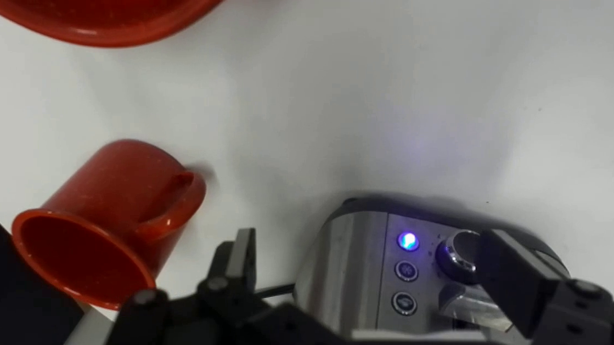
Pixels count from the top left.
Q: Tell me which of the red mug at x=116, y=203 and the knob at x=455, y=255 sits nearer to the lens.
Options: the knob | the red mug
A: the knob
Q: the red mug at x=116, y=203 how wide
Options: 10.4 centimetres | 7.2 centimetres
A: 7.2 centimetres
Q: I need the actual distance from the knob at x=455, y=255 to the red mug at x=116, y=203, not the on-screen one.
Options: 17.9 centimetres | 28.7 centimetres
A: 17.9 centimetres
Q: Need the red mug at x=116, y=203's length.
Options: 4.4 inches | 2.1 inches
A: 4.4 inches
